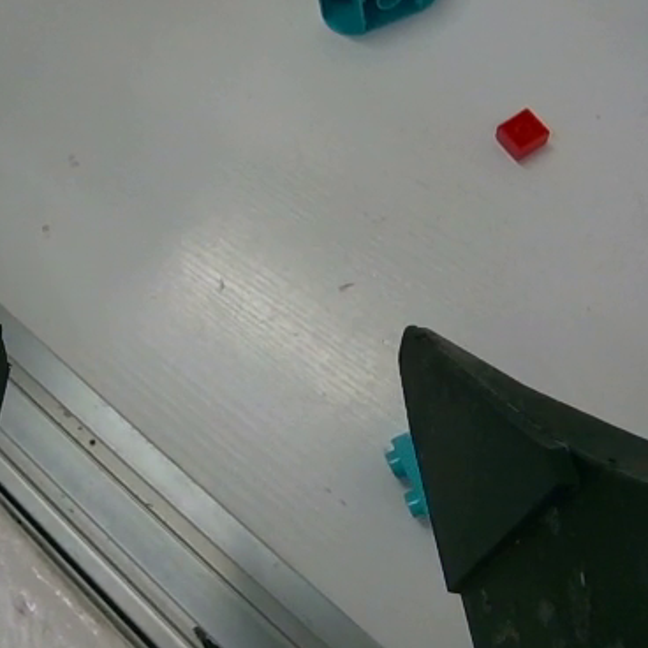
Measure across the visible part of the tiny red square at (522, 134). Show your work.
Real size ≈ 1.9 cm
Edge pixels: (504, 147), (540, 122)
Size in the image = √((540 - 504)² + (147 - 122)²) = 44 px
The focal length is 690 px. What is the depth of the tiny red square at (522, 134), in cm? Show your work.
Depth = focal length · real size / size in the image = 690 · 1.9 / 44 = 29.8 cm
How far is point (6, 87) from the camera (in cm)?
40.6
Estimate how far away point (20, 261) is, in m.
0.363
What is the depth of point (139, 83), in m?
0.381
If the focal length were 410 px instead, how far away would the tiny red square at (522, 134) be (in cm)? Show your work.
Depth = focal length · real size / size in the image = 410 · 1.9 / 44 = 17.7 cm
